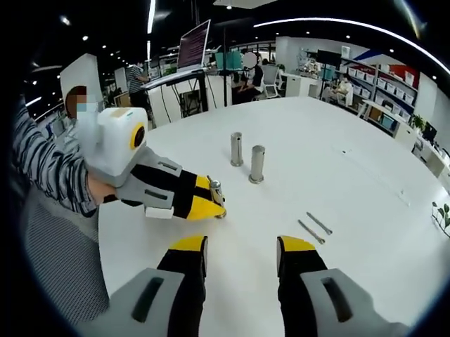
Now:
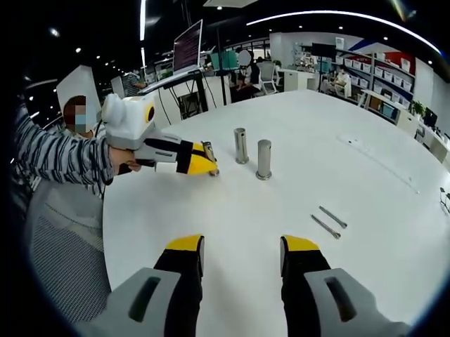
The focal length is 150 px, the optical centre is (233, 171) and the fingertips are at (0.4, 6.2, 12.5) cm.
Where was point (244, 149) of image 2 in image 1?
[239, 152]
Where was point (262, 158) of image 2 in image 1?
[256, 163]
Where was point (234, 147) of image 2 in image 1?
[230, 149]
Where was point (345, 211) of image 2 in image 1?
[332, 218]
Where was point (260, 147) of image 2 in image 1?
[254, 152]
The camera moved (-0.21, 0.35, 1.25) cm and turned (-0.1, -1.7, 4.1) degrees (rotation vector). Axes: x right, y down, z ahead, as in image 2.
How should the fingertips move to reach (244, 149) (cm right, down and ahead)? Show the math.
Match in image 1: (239, 152)
Lens distortion: small
With the camera's turn undone = (239, 152) rotated by (0.1, 1.7, -4.1) degrees = (242, 151)
Disparity in x = 242 − 244 = -2 px, too small to triangulate
Depth by eye ≈ 26.2 cm
Right of the camera ≈ 1.9 cm
Down from the camera ≈ -4.0 cm
From the fingertips = (right, down, depth) − fingertips = (1.9, -4.0, 26.2) − (0.4, 6.2, 12.5) = (1.5, -10.2, 13.7) cm
Between the fingers? no
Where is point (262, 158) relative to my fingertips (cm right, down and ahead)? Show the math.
Match in image 1: (256, 163)
Lens distortion: small
With the camera's turn undone = (256, 163) rotated by (0.1, 1.7, -4.1) degrees = (260, 161)
Disparity in y = 161 − 158 = 3 px, too small to triangulate
Depth by eye ≈ 21.9 cm
Right of the camera = (x − centre x) × depth ÷ focal length = (262 − 233) × 21.9 ÷ 150 = 4.2 cm
Down from the camera = (y − centre y) × depth ÷ focal length = (158 − 171) × 21.9 ÷ 150 = -1.9 cm
From the fingertips = (right, down, depth) − fingertips = (4.2, -1.9, 21.9) − (0.4, 6.2, 12.5) = (3.8, -8.1, 9.4) cm
Between the fingers? no
